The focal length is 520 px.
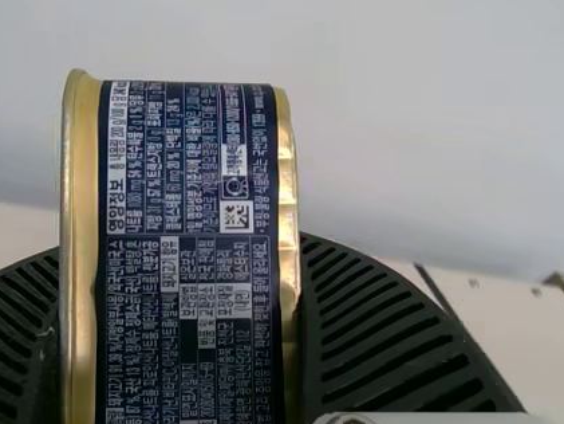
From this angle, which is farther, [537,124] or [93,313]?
[537,124]

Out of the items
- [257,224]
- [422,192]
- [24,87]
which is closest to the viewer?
[257,224]

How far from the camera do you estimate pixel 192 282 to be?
3.94 inches

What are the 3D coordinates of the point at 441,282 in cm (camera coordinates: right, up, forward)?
(16.8, -7.6, 57.0)

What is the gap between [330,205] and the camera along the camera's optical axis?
0.549m

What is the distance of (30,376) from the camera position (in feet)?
0.263

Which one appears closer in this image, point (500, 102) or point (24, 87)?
point (24, 87)

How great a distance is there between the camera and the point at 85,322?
94 mm

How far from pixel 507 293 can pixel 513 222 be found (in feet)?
0.268

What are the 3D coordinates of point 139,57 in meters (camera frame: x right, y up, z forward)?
(-0.112, 0.121, 0.408)

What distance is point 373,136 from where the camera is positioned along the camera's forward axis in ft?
1.638

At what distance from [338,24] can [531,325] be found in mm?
392

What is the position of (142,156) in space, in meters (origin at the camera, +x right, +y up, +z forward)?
(-0.028, 0.011, 0.103)

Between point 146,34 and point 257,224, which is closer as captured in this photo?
point 257,224

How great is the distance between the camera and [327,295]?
108 mm

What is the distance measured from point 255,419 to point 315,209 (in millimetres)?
449

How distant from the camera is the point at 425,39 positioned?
1.471 ft

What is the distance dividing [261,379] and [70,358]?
37mm

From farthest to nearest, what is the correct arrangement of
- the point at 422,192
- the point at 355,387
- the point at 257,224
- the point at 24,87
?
the point at 422,192
the point at 24,87
the point at 257,224
the point at 355,387

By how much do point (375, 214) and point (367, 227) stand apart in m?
0.019

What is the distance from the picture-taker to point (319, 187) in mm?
528

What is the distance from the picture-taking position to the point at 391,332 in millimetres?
97

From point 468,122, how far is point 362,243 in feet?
0.538
